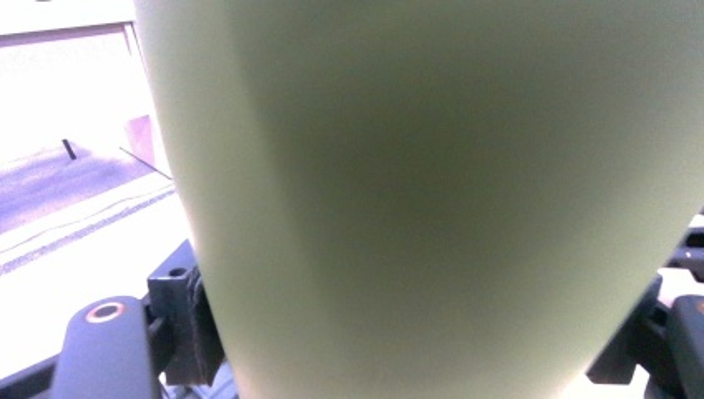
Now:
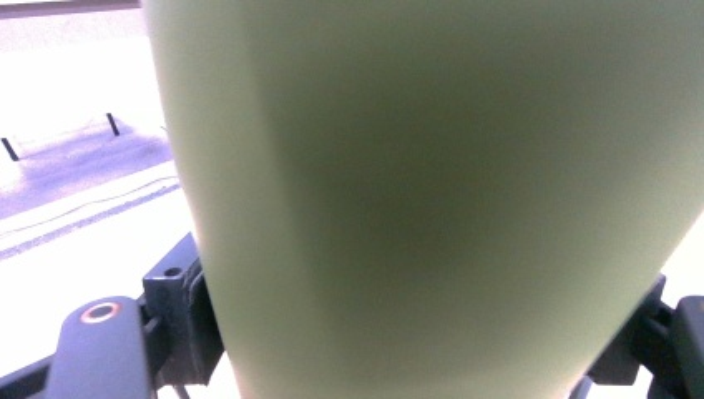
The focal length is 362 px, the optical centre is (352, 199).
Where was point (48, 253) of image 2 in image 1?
[39, 268]
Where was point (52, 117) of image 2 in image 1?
[5, 146]
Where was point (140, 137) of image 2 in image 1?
[98, 159]
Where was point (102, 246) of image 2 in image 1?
[83, 259]
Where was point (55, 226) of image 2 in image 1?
[15, 255]
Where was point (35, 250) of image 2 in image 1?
[27, 266]
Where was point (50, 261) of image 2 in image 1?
[41, 274]
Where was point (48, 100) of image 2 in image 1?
[0, 130]
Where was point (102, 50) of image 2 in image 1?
[54, 78]
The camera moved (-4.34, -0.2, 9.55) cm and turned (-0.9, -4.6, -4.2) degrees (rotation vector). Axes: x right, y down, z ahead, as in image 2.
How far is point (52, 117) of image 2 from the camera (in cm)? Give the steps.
In image 1: (5, 146)
Lens distortion: small
Without the rotation = (5, 146) rotated by (0.9, 4.6, 4.2) degrees = (61, 121)
Disparity in x = 61 - 52 = 9 px, too small to triangulate
Estimated depth ≈ 129.0 cm
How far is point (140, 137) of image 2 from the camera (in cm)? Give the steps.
In image 1: (98, 159)
Lens distortion: small
Without the rotation = (98, 159) rotated by (0.9, 4.6, 4.2) degrees = (142, 139)
Disparity in x = 142 - 140 = 2 px, too small to triangulate
Estimated depth ≈ 192.1 cm
